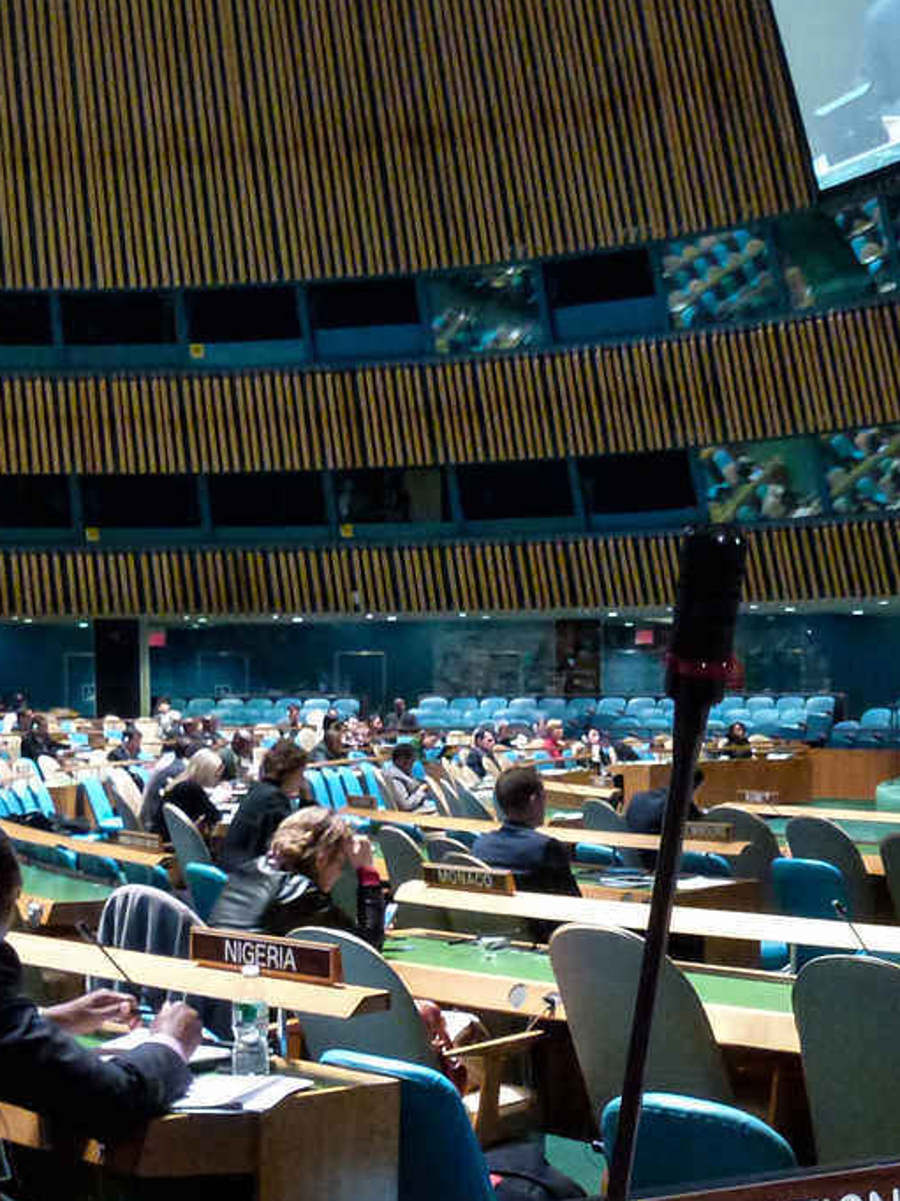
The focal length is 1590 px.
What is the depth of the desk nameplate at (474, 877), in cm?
516.4
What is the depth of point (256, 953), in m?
3.12
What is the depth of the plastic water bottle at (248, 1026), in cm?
298.6
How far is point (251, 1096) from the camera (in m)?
2.68
